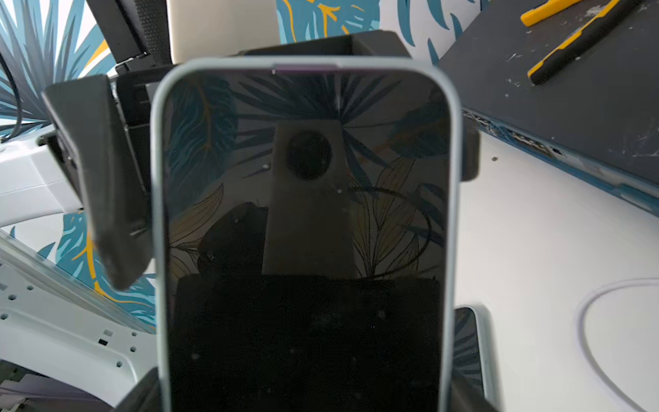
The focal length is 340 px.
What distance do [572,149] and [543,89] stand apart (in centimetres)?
9.0

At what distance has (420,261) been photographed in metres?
0.088

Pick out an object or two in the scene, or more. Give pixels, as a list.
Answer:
- dark screen [304, 260]

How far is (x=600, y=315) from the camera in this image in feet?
0.837

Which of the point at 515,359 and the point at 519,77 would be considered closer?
the point at 515,359

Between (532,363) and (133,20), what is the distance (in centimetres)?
34.2

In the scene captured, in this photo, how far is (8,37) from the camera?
468 mm

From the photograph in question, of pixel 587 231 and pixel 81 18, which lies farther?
pixel 81 18

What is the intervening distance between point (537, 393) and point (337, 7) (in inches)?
20.66

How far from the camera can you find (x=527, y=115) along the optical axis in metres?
0.354

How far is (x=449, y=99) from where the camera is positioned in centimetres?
8.5

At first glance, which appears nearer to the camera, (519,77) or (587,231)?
(587,231)

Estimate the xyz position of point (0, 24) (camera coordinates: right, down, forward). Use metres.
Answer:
(-0.494, -0.254, 0.460)

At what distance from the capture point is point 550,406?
0.801 feet

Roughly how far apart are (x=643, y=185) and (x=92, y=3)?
365 millimetres

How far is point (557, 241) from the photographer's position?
1.007 ft

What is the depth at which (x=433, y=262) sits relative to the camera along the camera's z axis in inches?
3.47

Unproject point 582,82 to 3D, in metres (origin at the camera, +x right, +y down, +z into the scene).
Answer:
(0.228, -0.105, 0.325)
